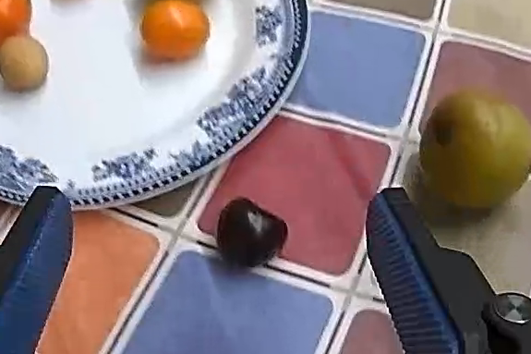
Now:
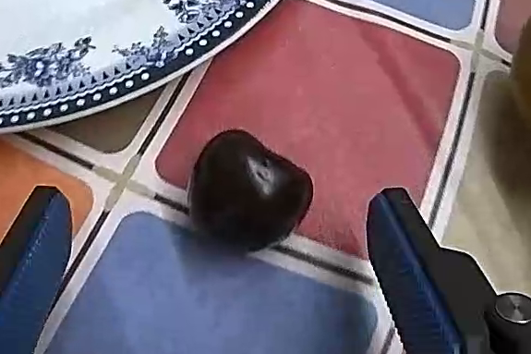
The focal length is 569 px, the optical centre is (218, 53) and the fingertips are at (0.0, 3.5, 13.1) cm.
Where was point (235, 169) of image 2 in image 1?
[240, 220]
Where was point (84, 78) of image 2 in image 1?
[151, 173]
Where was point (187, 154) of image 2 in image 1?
[214, 215]
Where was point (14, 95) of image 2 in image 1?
[108, 185]
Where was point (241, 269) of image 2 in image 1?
[247, 281]
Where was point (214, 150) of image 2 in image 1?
[228, 209]
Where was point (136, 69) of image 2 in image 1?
[183, 166]
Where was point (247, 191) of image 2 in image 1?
[247, 232]
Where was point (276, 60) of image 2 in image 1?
[270, 156]
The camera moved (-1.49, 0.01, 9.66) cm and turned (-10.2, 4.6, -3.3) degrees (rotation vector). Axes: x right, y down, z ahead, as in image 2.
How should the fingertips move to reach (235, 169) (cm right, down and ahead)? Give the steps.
Match in image 1: (240, 220)
Lens distortion: too large to triangulate
Estimated depth ≈ 11.9 cm
Right of the camera = (x - centre x) * depth / focal length = (235 - 218) * 11.9 / 569 = 0.4 cm
Down from the camera = (y - centre y) * depth / focal length = (169 - 53) * 11.9 / 569 = 2.4 cm
From the fingertips = (right, down, depth) - fingertips = (0.4, 2.4, 11.9) - (0.0, 3.5, 13.1) = (0.4, -1.1, -1.2) cm
If I closed now, would that point be between the fingertips? maybe
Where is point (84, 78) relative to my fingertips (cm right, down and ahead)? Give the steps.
Match in image 1: (151, 173)
Lens distortion: small
Corrected for the turn = (151, 173) rotated by (10.2, -4.6, 3.3) degrees = (102, 66)
Disparity in x = 102 - 84 = 18 px
Pixels from centre = 102 - 218 = -116 px
Depth = (focal length * move right - pixels from centre * move ahead) / disparity = (569 * (-1.49) - (-116) * 9.66) / 18 = (-847.81 - (-1120.56)) / 18 = 272.75 / 18 = 15.2 cm
Right of the camera = (x - centre x) * depth / focal length = (84 - 218) * 15.2 / 569 = -3.6 cm
Down from the camera = (y - centre y) * depth / focal length = (78 - 53) * 15.2 / 569 = 0.7 cm
From the fingertips = (right, down, depth) - fingertips = (-3.6, 0.7, 15.2) - (0.0, 3.5, 13.1) = (-3.6, -2.8, 2.1) cm
If I closed now, would that point be between the fingertips? no
